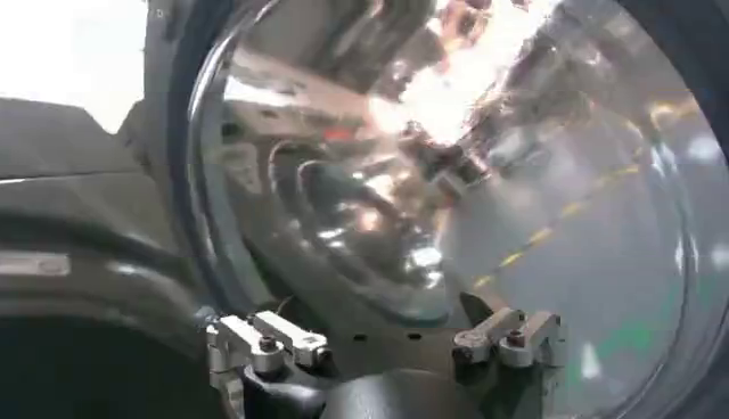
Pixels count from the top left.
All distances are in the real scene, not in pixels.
Tell me the distance between point (51, 130) and point (37, 172). Tell me briefly. They're about 7.4cm apart.
How far is point (54, 172) from me, looking through this camera? Tell me briefly. Its depth is about 43.3cm.
Point (37, 172) is how far from the camera? Tell me briefly. I'd estimate 41.8cm.
From this vantage point, how far off is point (51, 130)? Tell me briefly. Depth: 46.1cm.
Find the real distance, not the image one, between point (120, 166) and point (54, 172). Tell me briefly. Close to 7.8cm.
What distance is point (120, 166) from the camera at? Tell me briefly. Around 50.3cm.
